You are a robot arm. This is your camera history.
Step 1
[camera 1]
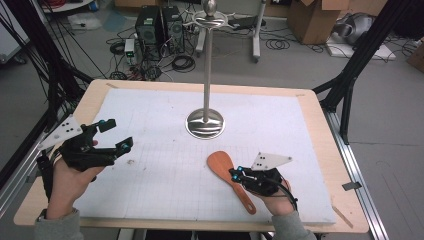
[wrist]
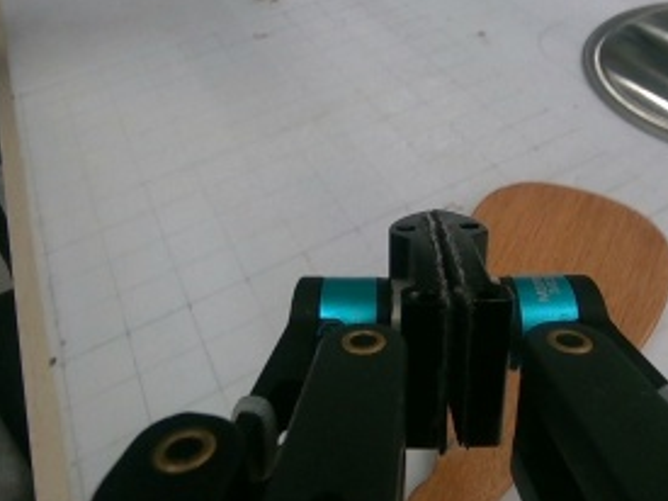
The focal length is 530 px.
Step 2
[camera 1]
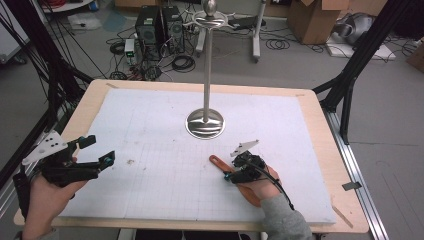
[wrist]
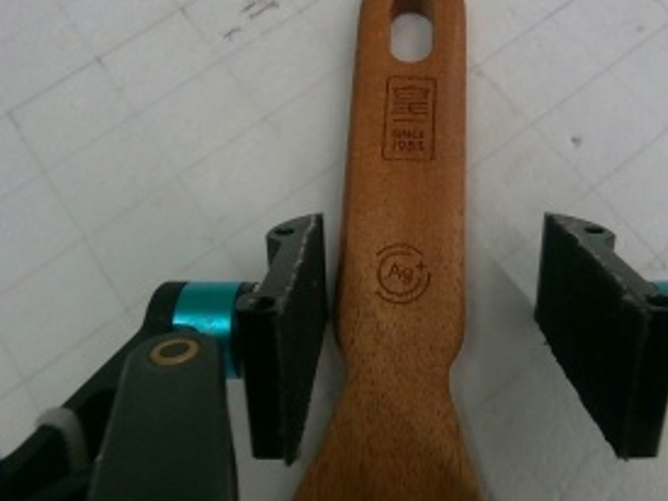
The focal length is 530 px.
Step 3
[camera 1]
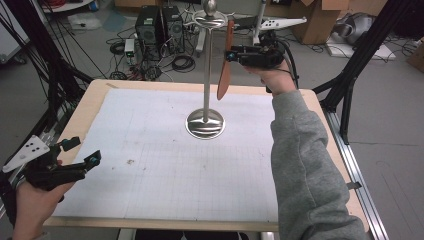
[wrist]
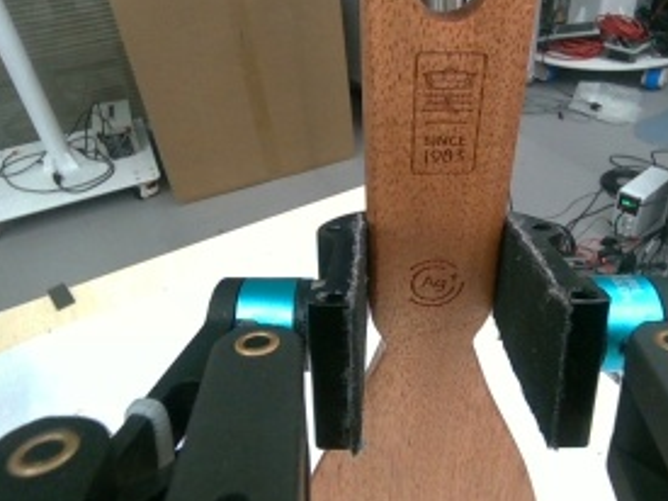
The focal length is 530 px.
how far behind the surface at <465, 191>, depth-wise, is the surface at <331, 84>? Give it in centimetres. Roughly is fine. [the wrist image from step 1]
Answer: roughly 6 centimeters
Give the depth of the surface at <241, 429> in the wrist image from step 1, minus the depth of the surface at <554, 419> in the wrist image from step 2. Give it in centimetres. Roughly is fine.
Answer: -3 centimeters
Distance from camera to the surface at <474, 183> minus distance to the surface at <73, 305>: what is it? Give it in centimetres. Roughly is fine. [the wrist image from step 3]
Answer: roughly -56 centimeters
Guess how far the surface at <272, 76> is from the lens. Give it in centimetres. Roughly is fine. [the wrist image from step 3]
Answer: roughly 189 centimeters
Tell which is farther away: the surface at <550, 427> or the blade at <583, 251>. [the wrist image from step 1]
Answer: the blade at <583, 251>
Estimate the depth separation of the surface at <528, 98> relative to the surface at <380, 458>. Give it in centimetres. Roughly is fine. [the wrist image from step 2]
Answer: roughly 3 centimeters
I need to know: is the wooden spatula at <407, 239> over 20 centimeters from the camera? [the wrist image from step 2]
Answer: no
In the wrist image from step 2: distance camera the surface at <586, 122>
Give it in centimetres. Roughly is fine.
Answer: roughly 11 centimeters
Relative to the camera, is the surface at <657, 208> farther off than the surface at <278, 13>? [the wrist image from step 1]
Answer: no
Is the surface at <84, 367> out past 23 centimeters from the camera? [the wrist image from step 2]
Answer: no
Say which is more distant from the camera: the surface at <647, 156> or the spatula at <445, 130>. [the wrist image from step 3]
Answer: the surface at <647, 156>
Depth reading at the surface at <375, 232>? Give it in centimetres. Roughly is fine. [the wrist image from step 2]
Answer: roughly 10 centimeters
